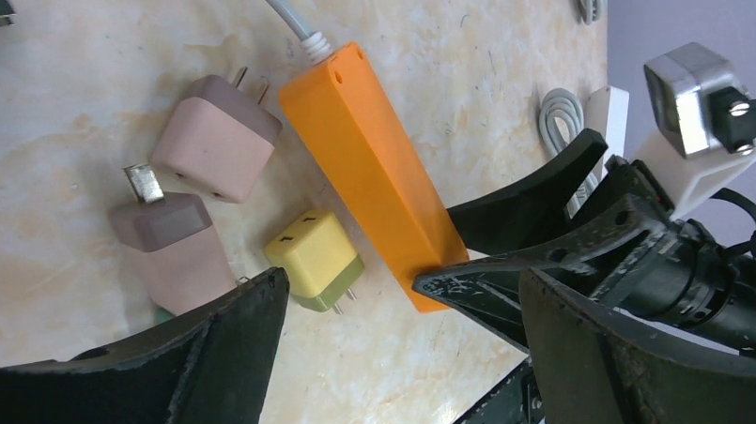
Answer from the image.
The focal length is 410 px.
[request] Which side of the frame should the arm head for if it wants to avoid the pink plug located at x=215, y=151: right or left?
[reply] right
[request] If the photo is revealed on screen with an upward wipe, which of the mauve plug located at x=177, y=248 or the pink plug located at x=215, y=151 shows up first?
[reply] the mauve plug
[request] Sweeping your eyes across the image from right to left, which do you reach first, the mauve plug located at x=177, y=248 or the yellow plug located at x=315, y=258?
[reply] the yellow plug
